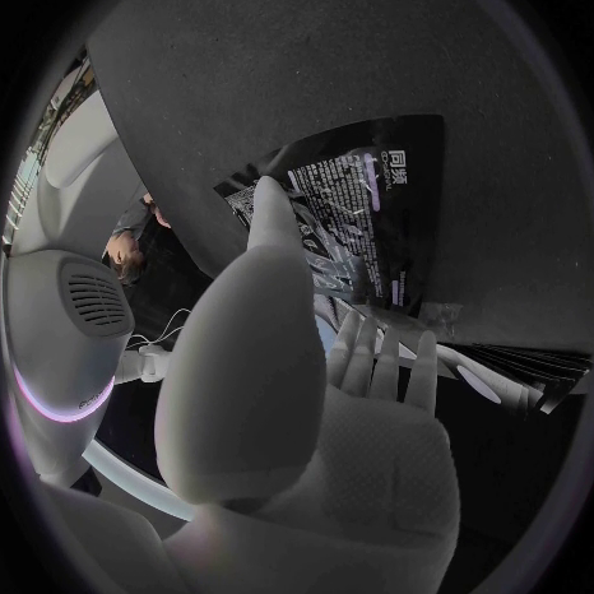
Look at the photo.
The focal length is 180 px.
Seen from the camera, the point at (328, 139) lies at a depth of 65 millimeters.
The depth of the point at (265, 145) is 82 millimeters.
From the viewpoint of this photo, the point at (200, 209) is 183 millimeters away.
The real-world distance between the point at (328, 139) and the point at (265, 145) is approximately 37 millimeters.
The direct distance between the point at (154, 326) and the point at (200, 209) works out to 1304 millimeters.
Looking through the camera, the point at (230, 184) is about 119 millimeters away.
